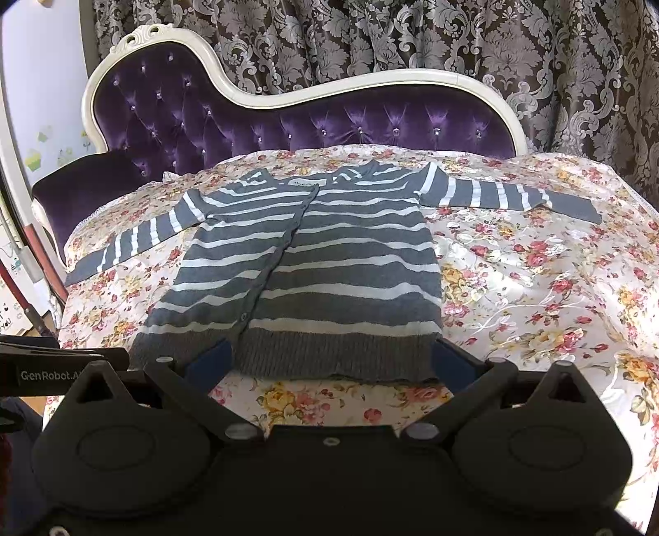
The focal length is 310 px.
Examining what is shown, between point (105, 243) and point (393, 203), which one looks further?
point (105, 243)

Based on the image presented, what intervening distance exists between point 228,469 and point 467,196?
46.2 cm

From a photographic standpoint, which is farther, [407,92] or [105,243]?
[407,92]

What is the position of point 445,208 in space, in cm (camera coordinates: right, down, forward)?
(15.8, -8.9, 41.1)

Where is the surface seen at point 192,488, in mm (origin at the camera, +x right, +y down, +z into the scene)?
(-24, 37, 38)

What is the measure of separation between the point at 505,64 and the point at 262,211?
634 mm

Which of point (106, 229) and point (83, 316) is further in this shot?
point (106, 229)

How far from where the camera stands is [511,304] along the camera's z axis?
0.255 metres

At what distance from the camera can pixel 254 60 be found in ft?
2.294

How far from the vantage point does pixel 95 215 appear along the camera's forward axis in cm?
64.5

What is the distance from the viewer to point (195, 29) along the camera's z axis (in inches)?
26.17

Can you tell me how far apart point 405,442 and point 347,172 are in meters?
0.541

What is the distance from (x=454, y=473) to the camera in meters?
0.043

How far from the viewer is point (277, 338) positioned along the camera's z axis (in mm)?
255

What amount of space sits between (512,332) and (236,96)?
2.895 ft

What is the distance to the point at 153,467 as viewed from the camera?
0.040 meters

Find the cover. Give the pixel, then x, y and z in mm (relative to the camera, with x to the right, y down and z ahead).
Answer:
(535, 288), at (196, 17, 253)

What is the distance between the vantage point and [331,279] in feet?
0.973
